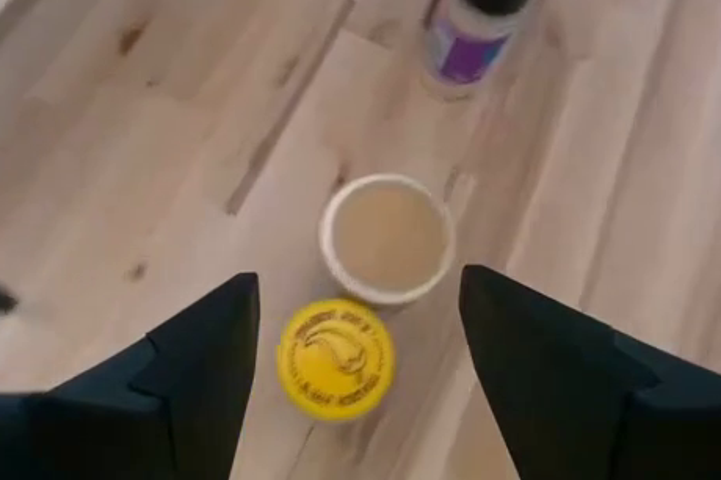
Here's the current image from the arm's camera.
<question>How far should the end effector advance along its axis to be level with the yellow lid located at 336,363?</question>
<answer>2.9 inches</answer>
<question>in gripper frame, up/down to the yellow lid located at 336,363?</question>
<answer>down by 2.9 inches</answer>
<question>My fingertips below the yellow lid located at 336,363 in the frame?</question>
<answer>no</answer>
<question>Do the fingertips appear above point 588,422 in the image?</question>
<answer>yes</answer>
